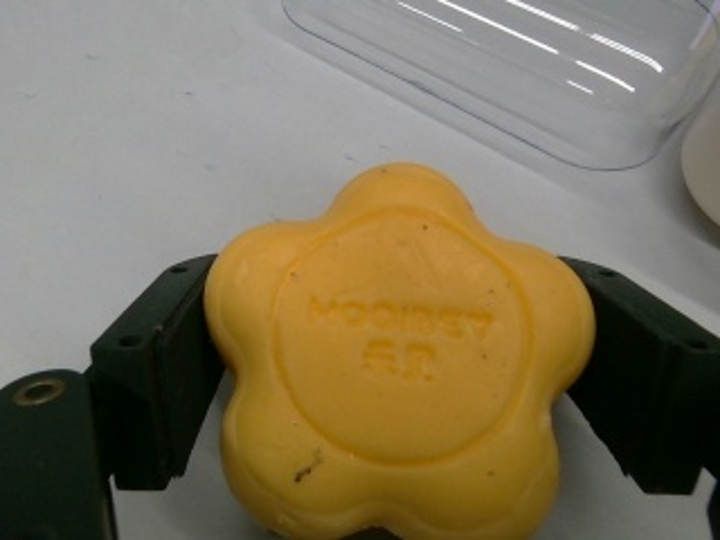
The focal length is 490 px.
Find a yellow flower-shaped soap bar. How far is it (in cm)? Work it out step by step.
Location: (401, 325)
Edges: (221, 352), (588, 352)
Size in the image = 588 − 221 = 367 px
Physical size ≈ 5.3 cm
Depth = focal length × physical size / size in the image = 490 × 5.3 / 367 = 7.1 cm
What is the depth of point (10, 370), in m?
0.104
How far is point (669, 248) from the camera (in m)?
0.120
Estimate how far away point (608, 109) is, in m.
0.141
